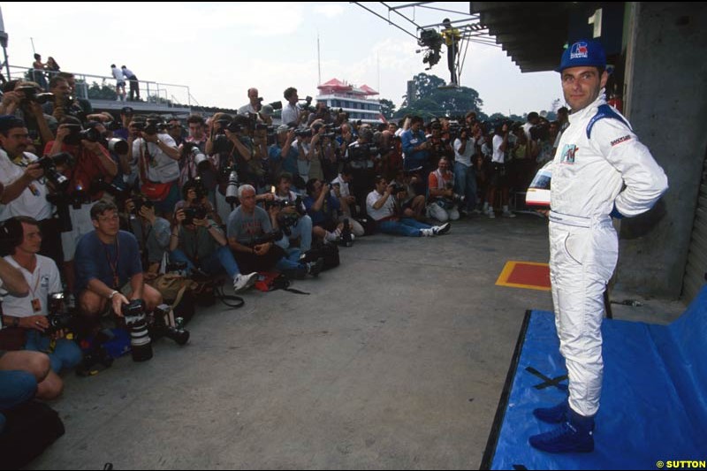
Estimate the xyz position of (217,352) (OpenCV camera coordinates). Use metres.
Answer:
(-1.13, 0.97, 3.56)

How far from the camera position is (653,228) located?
14.0ft

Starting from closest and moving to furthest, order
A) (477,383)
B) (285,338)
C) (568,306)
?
(568,306)
(477,383)
(285,338)

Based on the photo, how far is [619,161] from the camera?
6.95 ft

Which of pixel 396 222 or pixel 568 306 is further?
pixel 396 222

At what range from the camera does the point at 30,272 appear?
3182 millimetres

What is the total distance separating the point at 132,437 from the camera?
252 centimetres

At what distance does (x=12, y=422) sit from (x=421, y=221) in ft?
22.4

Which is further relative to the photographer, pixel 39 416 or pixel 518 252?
pixel 518 252

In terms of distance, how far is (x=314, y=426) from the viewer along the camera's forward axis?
8.44 feet

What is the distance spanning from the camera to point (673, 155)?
4062 millimetres

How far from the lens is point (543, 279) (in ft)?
16.6

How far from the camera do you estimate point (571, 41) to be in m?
7.66

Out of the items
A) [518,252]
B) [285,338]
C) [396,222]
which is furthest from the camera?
[396,222]

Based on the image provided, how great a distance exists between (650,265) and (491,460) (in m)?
3.23

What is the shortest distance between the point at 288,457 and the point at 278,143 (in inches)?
209

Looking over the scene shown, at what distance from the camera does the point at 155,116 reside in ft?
17.3

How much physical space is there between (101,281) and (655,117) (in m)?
5.28

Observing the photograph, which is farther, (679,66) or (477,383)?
(679,66)

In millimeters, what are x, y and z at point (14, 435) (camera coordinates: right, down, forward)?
(-1819, 1072, 2297)

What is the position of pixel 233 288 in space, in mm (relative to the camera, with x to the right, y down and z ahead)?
(-1428, 632, 5102)

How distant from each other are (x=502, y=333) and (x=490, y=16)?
577 cm

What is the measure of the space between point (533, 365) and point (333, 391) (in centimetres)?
148
